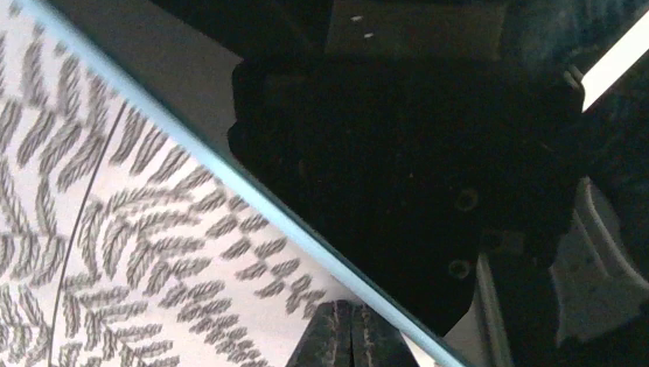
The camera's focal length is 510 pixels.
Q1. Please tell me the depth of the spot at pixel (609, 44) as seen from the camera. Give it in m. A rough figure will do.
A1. 0.07 m

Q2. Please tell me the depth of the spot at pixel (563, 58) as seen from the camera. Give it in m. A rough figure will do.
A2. 0.07 m

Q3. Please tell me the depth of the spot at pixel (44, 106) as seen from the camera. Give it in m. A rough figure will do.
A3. 0.09 m

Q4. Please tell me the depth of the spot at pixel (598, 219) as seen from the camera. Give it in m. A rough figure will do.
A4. 0.08 m

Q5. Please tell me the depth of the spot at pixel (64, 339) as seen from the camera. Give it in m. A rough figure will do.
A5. 0.11 m

